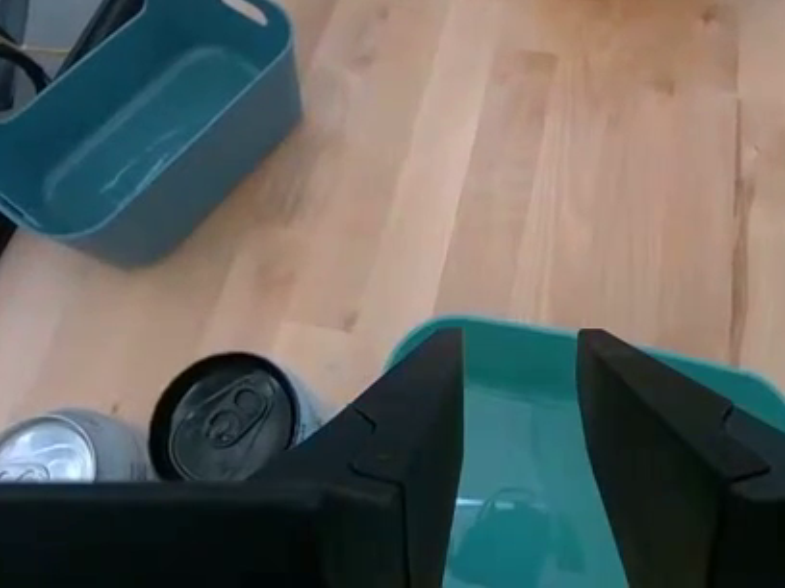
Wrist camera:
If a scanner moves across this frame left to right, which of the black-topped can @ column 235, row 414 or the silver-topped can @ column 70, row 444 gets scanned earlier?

The silver-topped can

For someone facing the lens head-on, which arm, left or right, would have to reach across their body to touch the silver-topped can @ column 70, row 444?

Left

